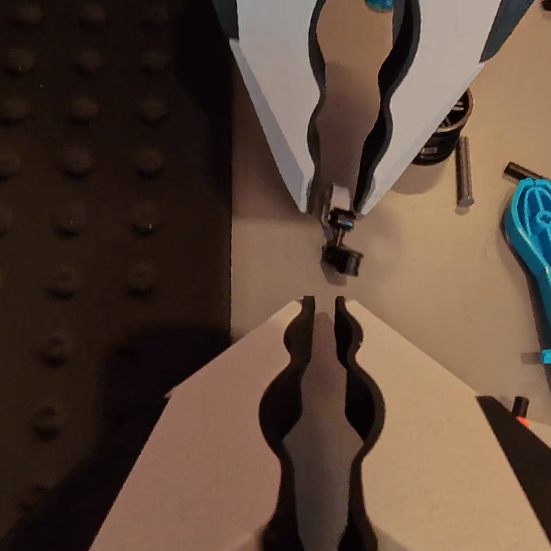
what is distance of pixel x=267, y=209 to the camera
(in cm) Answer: Depth: 20.1 centimeters.
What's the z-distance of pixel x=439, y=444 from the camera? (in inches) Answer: Somewhere near 3.1 inches.
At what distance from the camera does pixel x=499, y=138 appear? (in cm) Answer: Pixel x=499, y=138 sits about 21.3 centimeters away.
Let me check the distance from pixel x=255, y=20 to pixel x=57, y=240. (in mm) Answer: Somewhere around 91 millimeters.
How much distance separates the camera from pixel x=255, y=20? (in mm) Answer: That's 137 millimeters.
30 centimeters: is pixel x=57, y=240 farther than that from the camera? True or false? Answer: false
